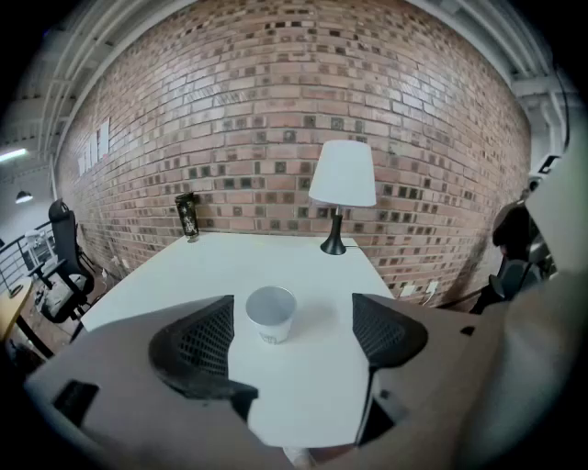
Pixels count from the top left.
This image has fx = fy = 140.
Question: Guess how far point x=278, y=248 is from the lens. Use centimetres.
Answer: Measured from the camera, point x=278, y=248 is 52 cm away.

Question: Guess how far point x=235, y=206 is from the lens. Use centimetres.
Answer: Measured from the camera, point x=235, y=206 is 59 cm away.

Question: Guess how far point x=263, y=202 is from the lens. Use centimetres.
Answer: Measured from the camera, point x=263, y=202 is 58 cm away.

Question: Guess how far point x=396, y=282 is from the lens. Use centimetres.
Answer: Measured from the camera, point x=396, y=282 is 73 cm away.

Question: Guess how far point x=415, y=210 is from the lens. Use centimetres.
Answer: Measured from the camera, point x=415, y=210 is 56 cm away.

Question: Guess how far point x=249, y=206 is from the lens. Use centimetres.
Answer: Measured from the camera, point x=249, y=206 is 59 cm away.

